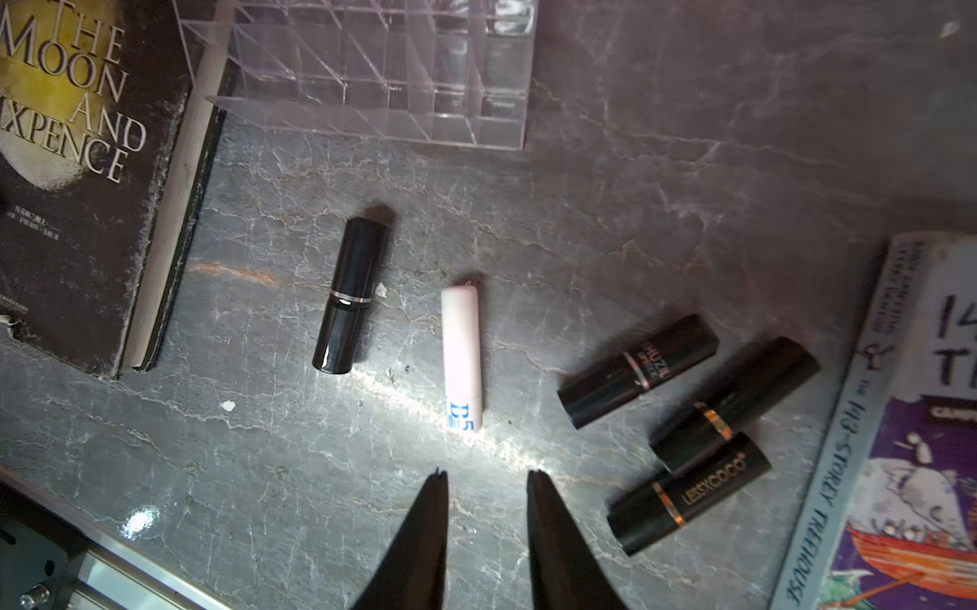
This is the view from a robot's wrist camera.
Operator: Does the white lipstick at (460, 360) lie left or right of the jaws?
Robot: Left
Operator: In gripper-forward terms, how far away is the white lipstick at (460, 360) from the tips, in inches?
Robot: 3.1 in
